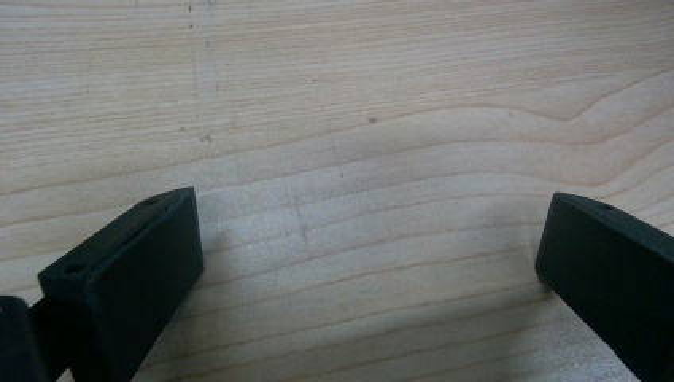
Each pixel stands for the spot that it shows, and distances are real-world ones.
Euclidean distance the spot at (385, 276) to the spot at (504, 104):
2.9 inches
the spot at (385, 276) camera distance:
3.8 inches
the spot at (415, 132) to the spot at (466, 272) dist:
1.9 inches
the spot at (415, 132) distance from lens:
4.6 inches
